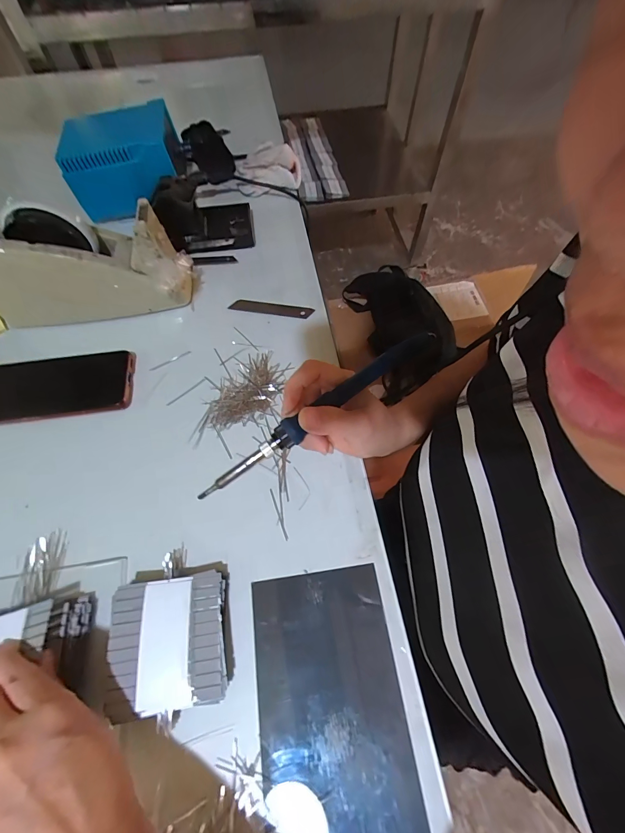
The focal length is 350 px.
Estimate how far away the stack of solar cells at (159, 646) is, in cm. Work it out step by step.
Edges: (168, 579), (169, 716)
True size ≈ 10.6 cm
Size in pixels = sqrt((169 - 168)^2 + (716 - 579)^2) = 137 px
Distance from the camera = focal length * true size / size in pixels = 350 * 10.6 / 137 = 27.1 cm
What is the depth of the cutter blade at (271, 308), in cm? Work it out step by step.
Edges: (231, 303), (312, 314)
True size ≈ 10.2 cm
Size in pixels = sqrt((312 - 231)^2 + (314 - 303)^2) = 82 px
Distance from the camera = focal length * true size / size in pixels = 350 * 10.2 / 82 = 43.5 cm
